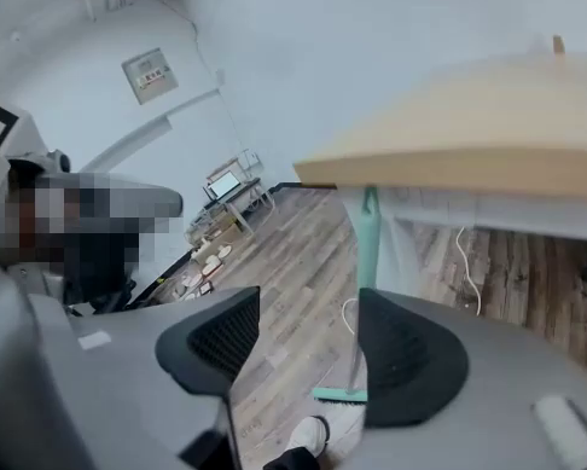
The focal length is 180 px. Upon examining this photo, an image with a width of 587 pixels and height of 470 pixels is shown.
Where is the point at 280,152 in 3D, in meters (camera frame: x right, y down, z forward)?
(-0.143, -0.845, 1.768)

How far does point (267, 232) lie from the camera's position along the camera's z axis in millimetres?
1625

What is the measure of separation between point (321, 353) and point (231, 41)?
2.280m

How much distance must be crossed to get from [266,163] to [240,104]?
0.747 m

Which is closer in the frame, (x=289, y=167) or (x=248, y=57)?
(x=248, y=57)

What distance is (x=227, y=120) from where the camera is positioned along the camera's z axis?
1787 mm

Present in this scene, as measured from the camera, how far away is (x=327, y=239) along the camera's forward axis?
1192 millimetres

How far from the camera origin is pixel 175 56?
118.9 cm

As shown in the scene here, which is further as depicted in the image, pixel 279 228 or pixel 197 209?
pixel 197 209

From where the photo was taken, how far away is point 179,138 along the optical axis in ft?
5.214

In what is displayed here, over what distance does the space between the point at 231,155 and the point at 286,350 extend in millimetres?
1978

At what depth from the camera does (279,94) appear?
1205 mm

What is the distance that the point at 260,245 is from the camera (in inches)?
60.13

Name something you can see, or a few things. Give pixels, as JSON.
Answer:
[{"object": "teal broom", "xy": [366, 239]}, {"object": "pale table", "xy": [506, 139]}]

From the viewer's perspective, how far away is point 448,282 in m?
0.606

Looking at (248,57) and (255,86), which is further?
(255,86)

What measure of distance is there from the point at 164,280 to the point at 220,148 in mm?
1625

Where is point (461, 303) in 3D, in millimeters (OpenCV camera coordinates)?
(612, 288, 523)
